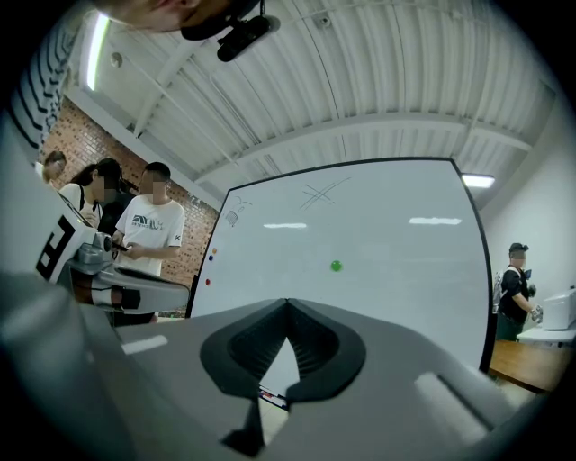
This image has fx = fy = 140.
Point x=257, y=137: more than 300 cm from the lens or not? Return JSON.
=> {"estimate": false}
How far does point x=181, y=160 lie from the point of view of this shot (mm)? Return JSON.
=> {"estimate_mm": 1912}
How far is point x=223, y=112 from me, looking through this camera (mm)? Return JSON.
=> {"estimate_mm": 1261}
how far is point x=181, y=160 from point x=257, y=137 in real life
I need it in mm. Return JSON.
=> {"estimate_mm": 1550}
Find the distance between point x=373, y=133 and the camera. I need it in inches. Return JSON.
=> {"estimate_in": 52.1}
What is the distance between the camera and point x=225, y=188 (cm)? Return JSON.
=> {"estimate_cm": 249.4}
